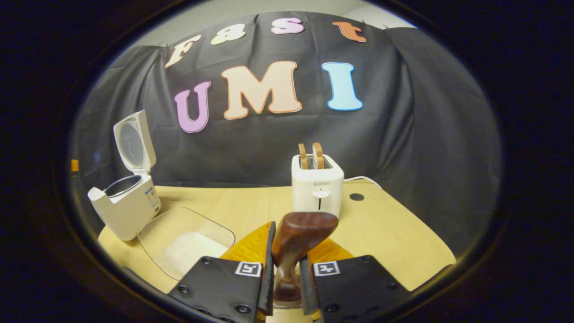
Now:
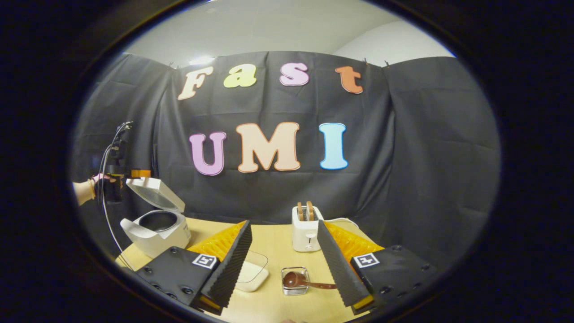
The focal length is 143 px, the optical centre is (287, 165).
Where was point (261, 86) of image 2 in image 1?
[250, 37]
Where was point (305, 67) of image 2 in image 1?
[298, 20]
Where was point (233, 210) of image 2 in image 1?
[223, 172]
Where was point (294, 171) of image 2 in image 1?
[295, 114]
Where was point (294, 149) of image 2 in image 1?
[292, 87]
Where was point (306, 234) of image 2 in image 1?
[313, 192]
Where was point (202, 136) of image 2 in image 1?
[187, 91]
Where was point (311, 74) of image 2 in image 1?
[306, 25]
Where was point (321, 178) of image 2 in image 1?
[330, 121]
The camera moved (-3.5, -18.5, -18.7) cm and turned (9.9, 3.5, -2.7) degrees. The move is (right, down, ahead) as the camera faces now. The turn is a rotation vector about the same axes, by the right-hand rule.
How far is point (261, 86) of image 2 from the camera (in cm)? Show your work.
Match in image 1: (250, 37)
Lens distortion: too large to triangulate
Estimated depth ≈ 77.1 cm
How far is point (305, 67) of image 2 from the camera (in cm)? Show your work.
Match in image 1: (298, 20)
Lens distortion: too large to triangulate
Estimated depth ≈ 77.3 cm
